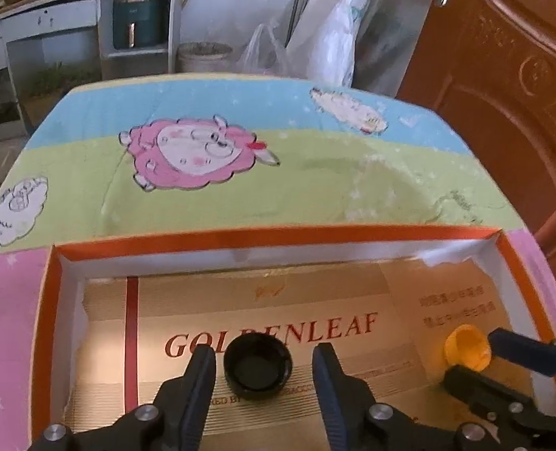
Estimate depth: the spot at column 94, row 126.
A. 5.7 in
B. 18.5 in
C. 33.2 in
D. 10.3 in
D.
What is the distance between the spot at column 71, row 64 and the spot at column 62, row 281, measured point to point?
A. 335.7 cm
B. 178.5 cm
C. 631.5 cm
B.
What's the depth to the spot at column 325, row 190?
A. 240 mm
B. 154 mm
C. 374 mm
A.
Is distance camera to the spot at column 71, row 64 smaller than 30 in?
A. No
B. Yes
A.
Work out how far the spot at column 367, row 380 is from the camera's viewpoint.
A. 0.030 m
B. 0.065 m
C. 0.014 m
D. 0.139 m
D.
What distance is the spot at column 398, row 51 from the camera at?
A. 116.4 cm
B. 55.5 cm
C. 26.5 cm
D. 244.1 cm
A.
